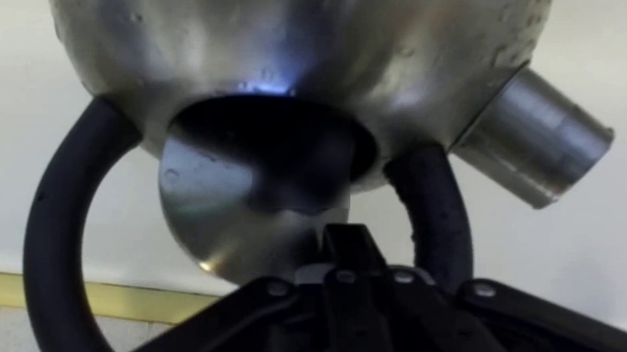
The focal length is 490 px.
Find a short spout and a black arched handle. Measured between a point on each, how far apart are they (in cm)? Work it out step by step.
Short spout: at (535, 137), depth ≈ 14.3 cm
Black arched handle: at (53, 264), depth ≈ 13.6 cm
Offset in the image plane ≈ 14.2 cm
Depth offset = 14.3 − 13.6 = 0.7 cm
Distance = √(offset in the image plane² + depth offset²) = √(14.2² + 0.7²) = 14.2 cm
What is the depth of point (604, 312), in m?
0.295
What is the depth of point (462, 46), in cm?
12.2
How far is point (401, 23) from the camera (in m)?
0.114
